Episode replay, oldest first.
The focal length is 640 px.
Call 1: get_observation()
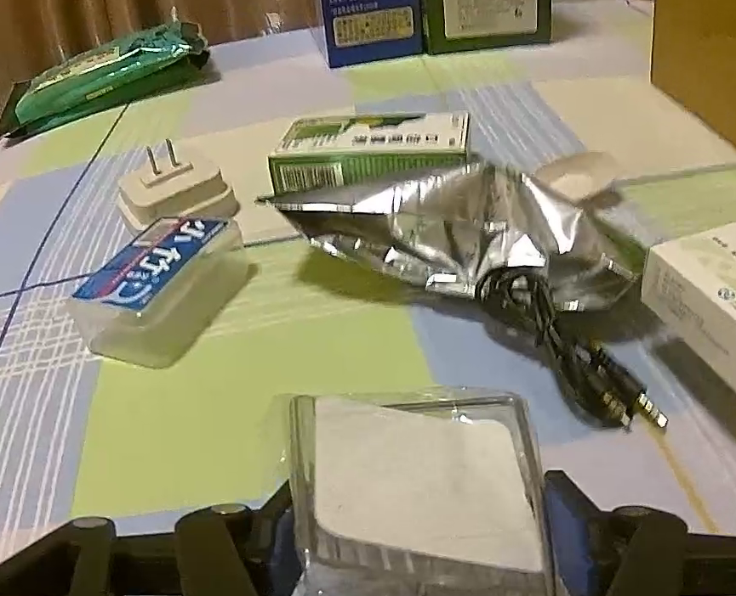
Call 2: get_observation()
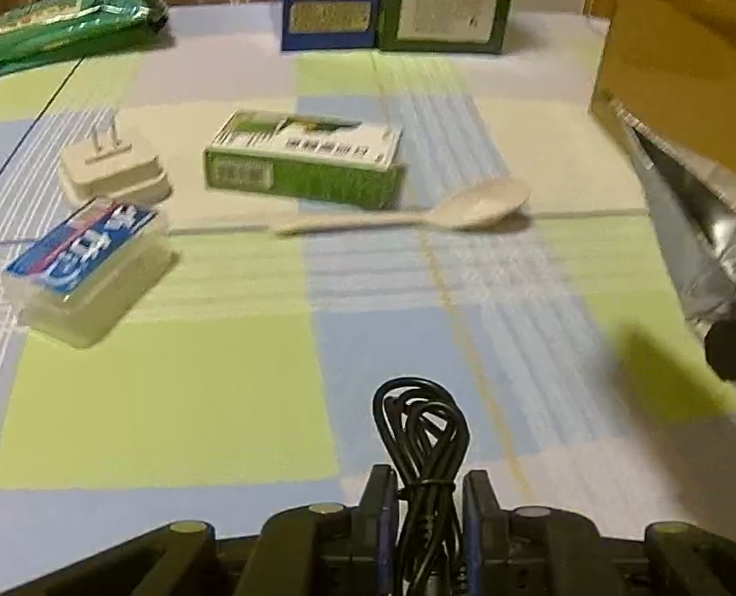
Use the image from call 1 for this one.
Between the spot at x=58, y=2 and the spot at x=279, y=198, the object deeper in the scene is the spot at x=58, y=2.
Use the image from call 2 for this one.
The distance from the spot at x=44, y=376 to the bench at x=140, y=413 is 5.6cm.
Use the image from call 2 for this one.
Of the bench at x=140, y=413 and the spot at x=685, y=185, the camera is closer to the spot at x=685, y=185.
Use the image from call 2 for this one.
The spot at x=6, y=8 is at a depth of 126.2cm.
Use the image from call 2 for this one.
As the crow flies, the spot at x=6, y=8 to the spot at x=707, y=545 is 169.7cm.
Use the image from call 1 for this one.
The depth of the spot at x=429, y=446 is 14.7cm.
